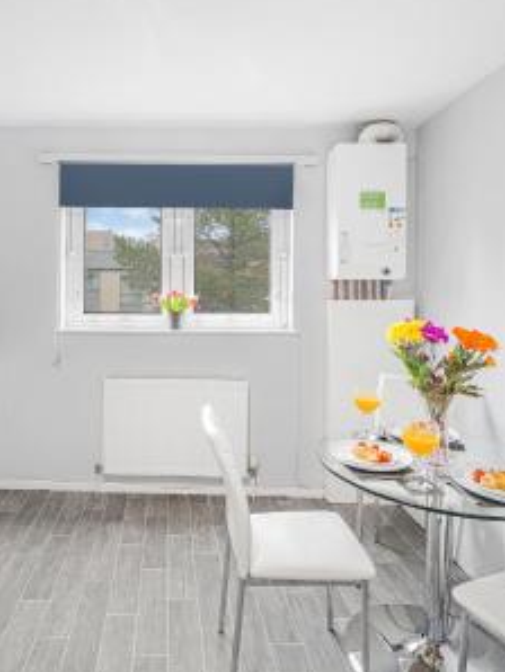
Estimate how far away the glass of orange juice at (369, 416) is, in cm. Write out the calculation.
Edge pixels: (367, 393), (367, 439)
Real span ≈ 17.9 cm
Apparent span = 439 - 393 = 46 px
Focal length ≈ 540 px
Depth = focal length · real span / apparent span = 540 · 17.9 / 46 = 210.1 cm
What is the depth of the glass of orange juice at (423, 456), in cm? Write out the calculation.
Edge pixels: (418, 420), (426, 492)
Real span ≈ 23.5 cm
Apparent span = √((426 - 418)² + (492 - 420)²) = 72 px
Depth = focal length · real span / apparent span = 540 · 23.5 / 72 = 176.2 cm
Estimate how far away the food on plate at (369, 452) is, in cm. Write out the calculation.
Edge pixels: (352, 450), (392, 454)
Real span ≈ 14.8 cm
Apparent span = √((392 - 352)² + (454 - 450)²) = 40 px
Depth = focal length · real span / apparent span = 540 · 14.8 / 40 = 199.8 cm
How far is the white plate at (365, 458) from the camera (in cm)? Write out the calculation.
Edge pixels: (329, 453), (412, 459)
Real span ≈ 30.8 cm
Apparent span = √((412 - 329)² + (459 - 453)²) = 83 px
Depth = focal length · real span / apparent span = 540 · 30.8 / 83 = 200.4 cm
